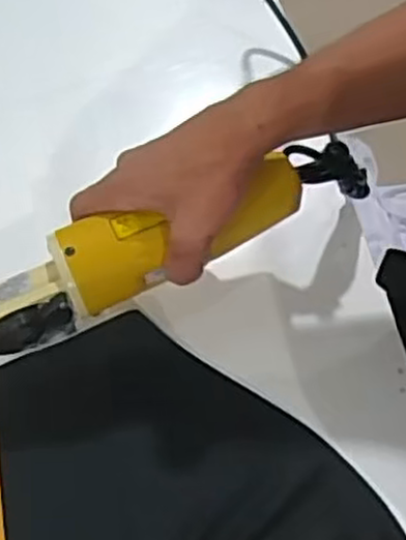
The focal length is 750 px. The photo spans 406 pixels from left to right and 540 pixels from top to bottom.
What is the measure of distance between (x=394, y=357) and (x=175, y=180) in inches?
8.22

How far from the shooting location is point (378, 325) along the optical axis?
22.01 inches

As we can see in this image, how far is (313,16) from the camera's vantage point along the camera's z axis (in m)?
1.954

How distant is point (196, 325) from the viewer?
550mm

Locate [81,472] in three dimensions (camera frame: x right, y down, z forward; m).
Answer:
(-0.080, 0.130, 0.504)

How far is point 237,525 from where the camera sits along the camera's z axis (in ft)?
1.645

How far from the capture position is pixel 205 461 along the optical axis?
51.6 centimetres

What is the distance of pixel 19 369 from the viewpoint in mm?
521

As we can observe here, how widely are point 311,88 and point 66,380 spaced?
0.840 feet

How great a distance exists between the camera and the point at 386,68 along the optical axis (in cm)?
42.9

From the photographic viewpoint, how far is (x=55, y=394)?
1.705 feet

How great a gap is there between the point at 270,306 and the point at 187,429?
4.16 inches

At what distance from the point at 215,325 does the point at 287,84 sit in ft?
0.615

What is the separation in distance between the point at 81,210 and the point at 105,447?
15.7cm

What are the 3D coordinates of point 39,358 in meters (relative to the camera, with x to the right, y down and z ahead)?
(-0.114, 0.061, 0.525)

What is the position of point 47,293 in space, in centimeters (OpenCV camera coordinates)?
(-9.9, 1.5, 47.4)

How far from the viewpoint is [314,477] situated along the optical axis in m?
0.515

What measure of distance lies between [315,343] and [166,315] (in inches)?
4.16
